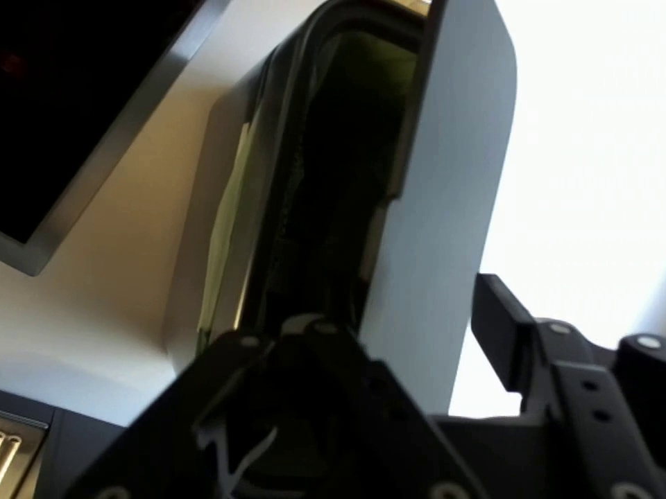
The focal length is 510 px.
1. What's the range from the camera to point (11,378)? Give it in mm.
386
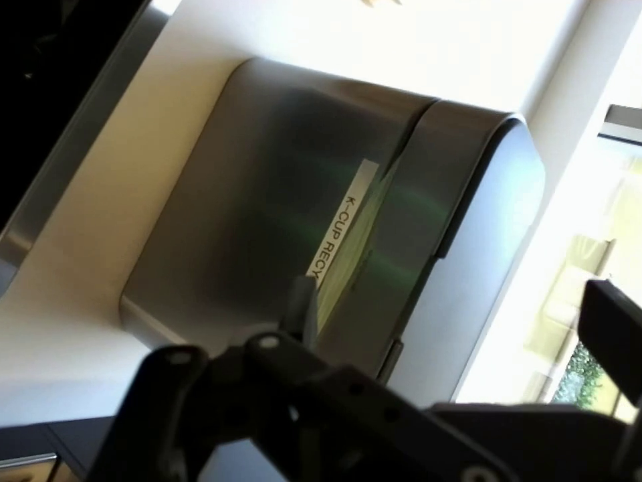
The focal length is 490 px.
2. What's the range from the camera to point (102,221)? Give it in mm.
357
